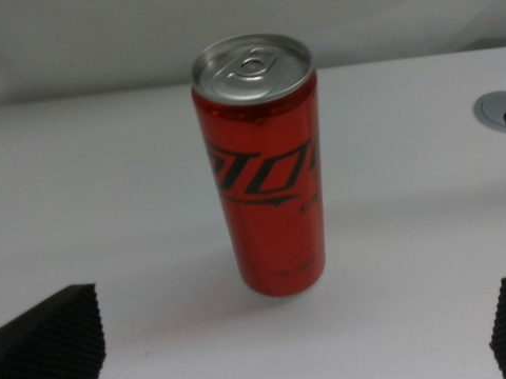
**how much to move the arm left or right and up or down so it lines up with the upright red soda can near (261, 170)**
left 0.5 inches, up 0.5 inches

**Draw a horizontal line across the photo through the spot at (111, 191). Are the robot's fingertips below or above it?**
below

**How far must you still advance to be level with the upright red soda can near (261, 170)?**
~3.2 inches

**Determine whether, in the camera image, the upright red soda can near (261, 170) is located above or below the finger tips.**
above

